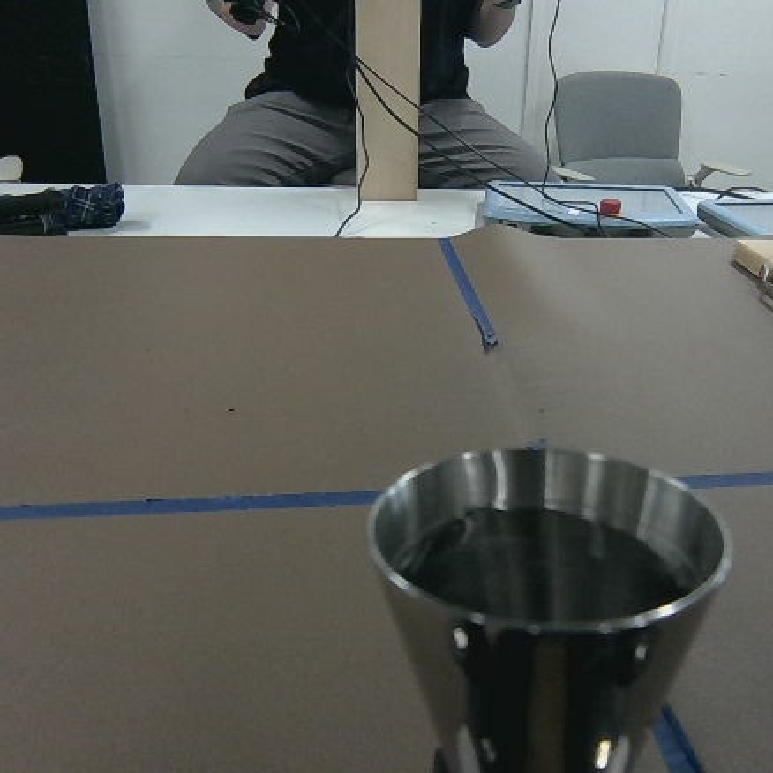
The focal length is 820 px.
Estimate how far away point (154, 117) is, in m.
2.357
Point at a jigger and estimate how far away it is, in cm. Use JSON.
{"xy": [549, 577], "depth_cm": 19.9}
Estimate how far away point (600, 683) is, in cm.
15.7
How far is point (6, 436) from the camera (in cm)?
37.6
